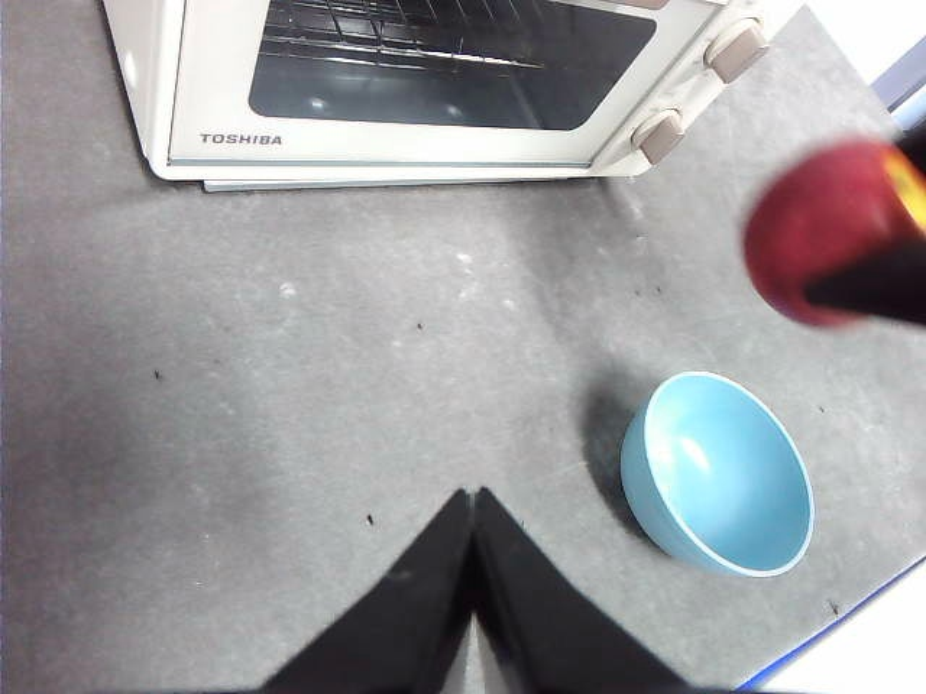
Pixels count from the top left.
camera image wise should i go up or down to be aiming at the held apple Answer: Up, as the camera sees it.
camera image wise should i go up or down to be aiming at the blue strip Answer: Down, as the camera sees it.
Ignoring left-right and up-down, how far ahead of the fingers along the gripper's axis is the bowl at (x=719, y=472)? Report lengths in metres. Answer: Roughly 0.270 m.
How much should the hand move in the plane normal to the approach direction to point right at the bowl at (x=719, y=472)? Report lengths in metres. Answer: It's 0.159 m right and 0.156 m down.
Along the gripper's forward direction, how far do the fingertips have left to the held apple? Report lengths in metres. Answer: 0.123 m ahead.
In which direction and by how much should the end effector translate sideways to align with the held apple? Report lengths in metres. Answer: Around 0.120 m right.
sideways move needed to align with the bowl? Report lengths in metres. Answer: 0.159 m right.
